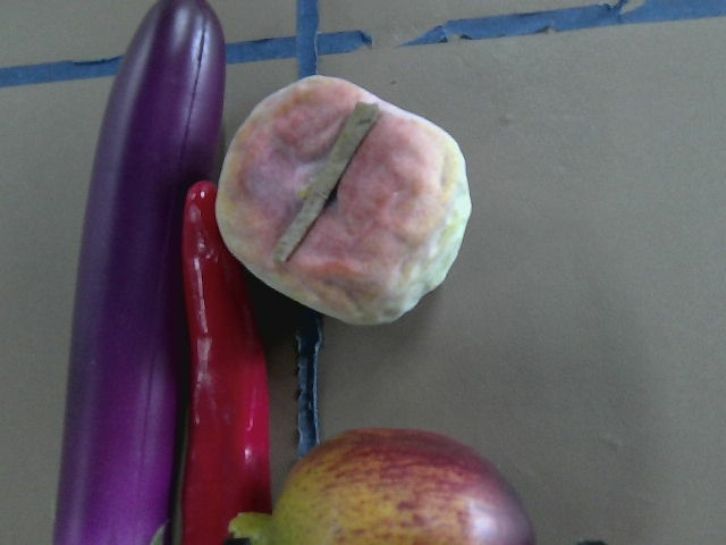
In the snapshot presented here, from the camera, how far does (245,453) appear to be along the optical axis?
180 mm

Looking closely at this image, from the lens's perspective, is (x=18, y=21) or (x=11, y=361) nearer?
(x=11, y=361)

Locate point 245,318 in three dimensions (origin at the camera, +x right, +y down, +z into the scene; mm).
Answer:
(-42, 17, 183)

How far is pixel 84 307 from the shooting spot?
7.04 inches

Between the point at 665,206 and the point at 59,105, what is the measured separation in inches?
10.23

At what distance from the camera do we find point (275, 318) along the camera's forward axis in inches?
8.09

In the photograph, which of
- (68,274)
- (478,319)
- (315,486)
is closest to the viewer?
(315,486)

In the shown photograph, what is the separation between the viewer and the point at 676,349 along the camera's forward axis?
0.616ft

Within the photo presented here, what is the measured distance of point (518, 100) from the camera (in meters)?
0.211

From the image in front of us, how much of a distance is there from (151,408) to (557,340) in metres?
0.145

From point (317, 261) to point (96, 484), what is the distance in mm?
105

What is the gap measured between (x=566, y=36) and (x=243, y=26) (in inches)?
5.44

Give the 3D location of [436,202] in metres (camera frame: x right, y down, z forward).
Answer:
(0.020, -0.019, 0.143)

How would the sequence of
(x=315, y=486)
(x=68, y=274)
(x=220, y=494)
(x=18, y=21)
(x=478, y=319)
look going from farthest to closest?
(x=18, y=21) → (x=68, y=274) → (x=478, y=319) → (x=220, y=494) → (x=315, y=486)

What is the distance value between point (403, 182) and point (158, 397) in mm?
110

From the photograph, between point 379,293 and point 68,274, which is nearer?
point 379,293

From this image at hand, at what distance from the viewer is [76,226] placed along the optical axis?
0.225 metres

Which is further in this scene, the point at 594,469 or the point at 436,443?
the point at 594,469

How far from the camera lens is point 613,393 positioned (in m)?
0.188

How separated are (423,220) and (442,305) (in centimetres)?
6.6

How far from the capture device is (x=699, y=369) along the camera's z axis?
0.186m

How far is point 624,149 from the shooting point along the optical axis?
0.665 ft

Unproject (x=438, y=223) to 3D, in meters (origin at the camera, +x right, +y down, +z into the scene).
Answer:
(0.020, -0.013, 0.145)
